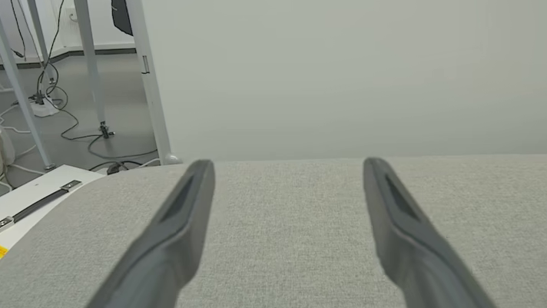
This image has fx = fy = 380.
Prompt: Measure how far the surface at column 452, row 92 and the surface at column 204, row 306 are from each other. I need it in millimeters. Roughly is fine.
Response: 537 mm.

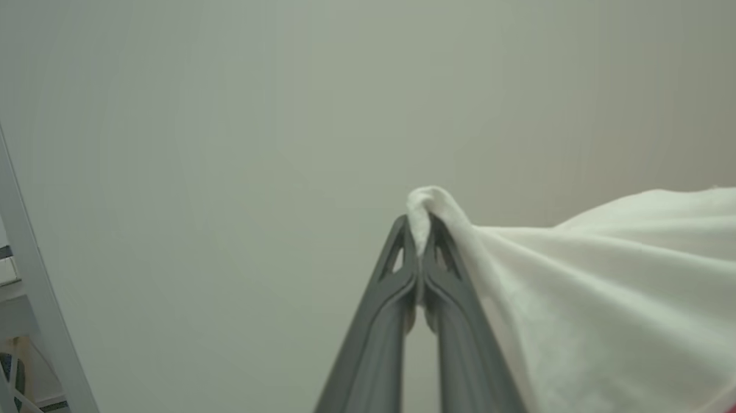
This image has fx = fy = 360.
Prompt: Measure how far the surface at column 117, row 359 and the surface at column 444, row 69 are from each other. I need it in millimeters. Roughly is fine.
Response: 288 mm.

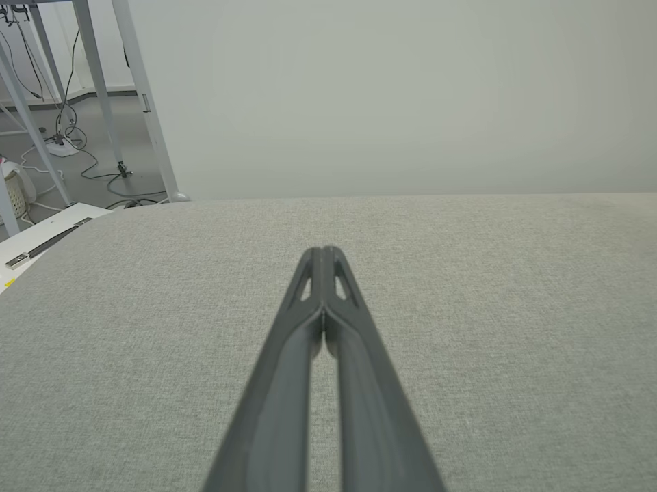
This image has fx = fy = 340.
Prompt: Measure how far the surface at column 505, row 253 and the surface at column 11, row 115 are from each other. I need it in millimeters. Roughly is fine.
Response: 2834 mm.

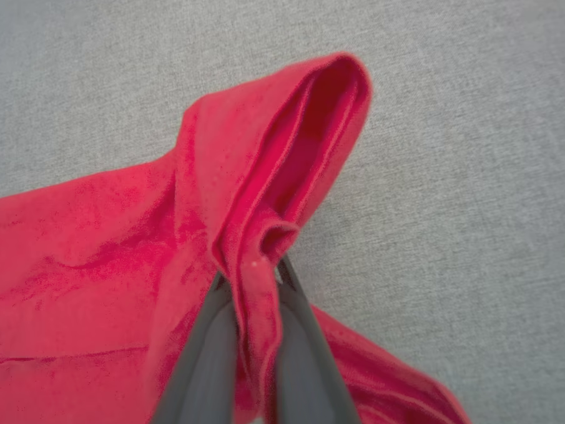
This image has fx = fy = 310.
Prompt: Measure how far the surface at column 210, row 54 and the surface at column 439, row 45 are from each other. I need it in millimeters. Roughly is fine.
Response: 116 mm.

